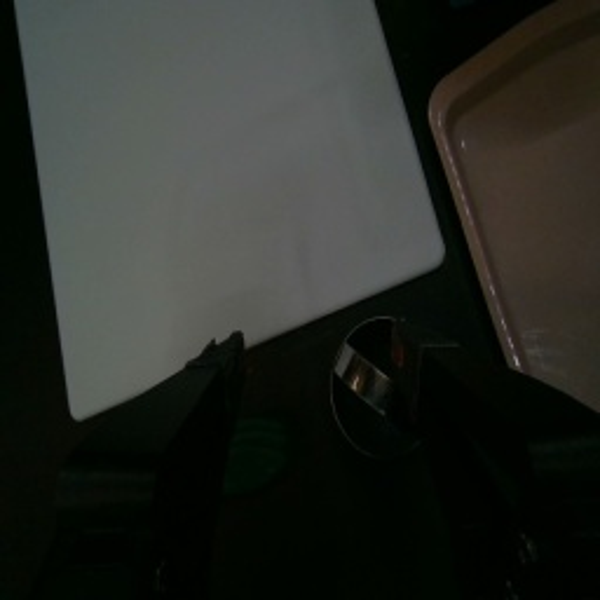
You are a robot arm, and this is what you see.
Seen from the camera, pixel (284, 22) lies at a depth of 10.3 inches.
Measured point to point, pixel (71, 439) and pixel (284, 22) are 11.0 inches apart.
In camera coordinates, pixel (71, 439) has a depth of 10.8 inches.
